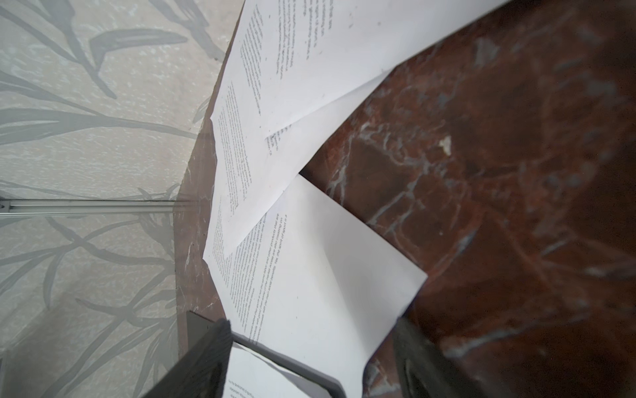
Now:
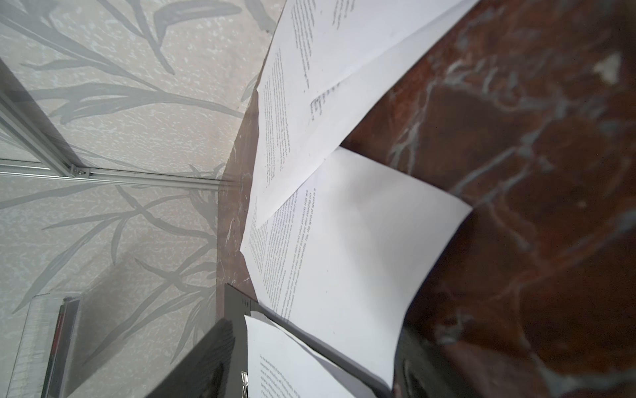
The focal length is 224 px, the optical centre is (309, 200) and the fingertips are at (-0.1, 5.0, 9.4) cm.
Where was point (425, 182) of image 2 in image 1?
[353, 214]
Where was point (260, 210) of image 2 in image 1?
[226, 239]
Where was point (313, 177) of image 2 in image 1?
[275, 207]
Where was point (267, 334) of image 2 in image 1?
[235, 358]
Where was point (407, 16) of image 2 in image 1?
[331, 80]
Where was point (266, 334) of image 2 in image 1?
[235, 357]
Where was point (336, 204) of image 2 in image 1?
[301, 229]
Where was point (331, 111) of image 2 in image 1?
[286, 148]
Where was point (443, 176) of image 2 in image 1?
[364, 210]
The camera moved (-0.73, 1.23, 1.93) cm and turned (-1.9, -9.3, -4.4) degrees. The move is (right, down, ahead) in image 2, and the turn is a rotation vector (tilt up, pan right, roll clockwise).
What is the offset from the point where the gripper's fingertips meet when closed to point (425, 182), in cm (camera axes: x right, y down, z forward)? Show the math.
Match in image 1: (353, 214)
Lens distortion: small
Without the rotation = (353, 214) rotated by (1.9, 9.3, 4.4) degrees = (391, 212)
Shift in x = 391 - 425 = -34 px
Pixels from centre = 391 - 309 = 82 px
Depth = (focal length * move right - pixels from centre * move ahead) / shift = (224 * (-0.73) - 82 * 1.93) / (-34) = (-163.52 - 158.26) / (-34) = -321.78 / (-34) = 9.5 cm
Right of the camera = (x - centre x) * depth / focal length = (425 - 309) * 9.5 / 224 = 4.9 cm
Down from the camera = (y - centre y) * depth / focal length = (182 - 200) * 9.5 / 224 = -0.8 cm
From the fingertips = (right, down, depth) - fingertips = (4.9, -0.8, 9.5) - (-0.1, 5.0, 9.4) = (5.0, -5.8, 0.1) cm
Between the fingers? no
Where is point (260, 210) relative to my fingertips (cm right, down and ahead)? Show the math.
Match in image 1: (226, 239)
Lens distortion: small, but non-square pixels can throw off triangulation
Estimated depth ~ 30.3 cm
Right of the camera ~ -6.7 cm
Down from the camera ~ 1.2 cm
From the fingertips = (right, down, depth) - fingertips = (-6.7, 1.2, 30.3) - (-0.1, 5.0, 9.4) = (-6.6, -3.8, 20.9) cm
Between the fingers? no
